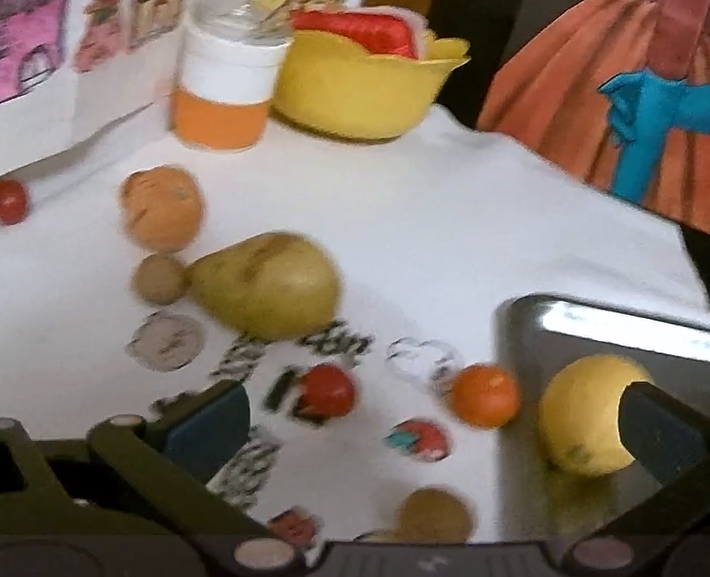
distance camera the surface at (665,78)
Answer:
75.0 centimeters
camera distance: the surface at (507,444) less than the surface at (174,236)?
Answer:
yes
Work out how far the surface at (109,160) is from the camera's viewpoint.
Answer:
37.7 centimeters
From the camera, how far is the surface at (90,284)?
Answer:
27.9 centimeters
Check whether the distance from the camera to the surface at (241,301) is below 10 centimeters.
Answer:
no
please estimate depth for the surface at (306,323)
Answer:
26.6 centimeters
